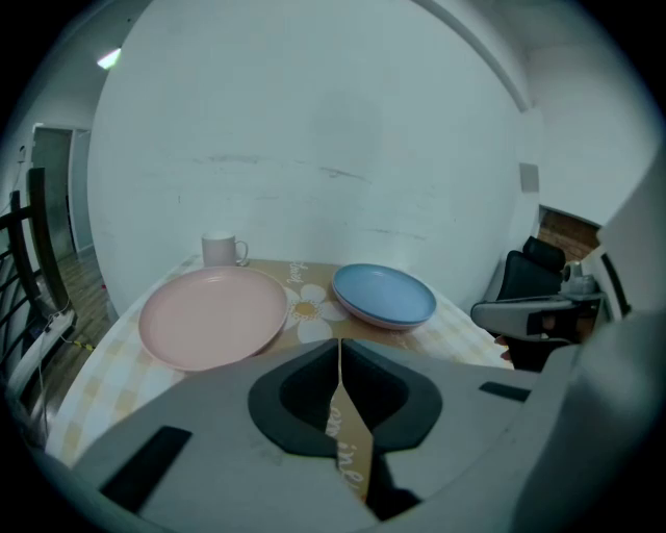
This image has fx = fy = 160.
<question>Do you see a white mug anywhere?</question>
<answer>Yes</answer>
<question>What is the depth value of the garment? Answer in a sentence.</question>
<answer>This photo doesn't show any garment.</answer>
<question>Let me check the distance from pixel (233, 201) to the blue plate at (382, 294). Answer in a sentence.</question>
<answer>The direct distance between pixel (233, 201) and the blue plate at (382, 294) works out to 47.8 cm.</answer>
<question>At which pixel can you see a pink plate, and how far away, in cm?</question>
<answer>(213, 316), 22.1 cm</answer>
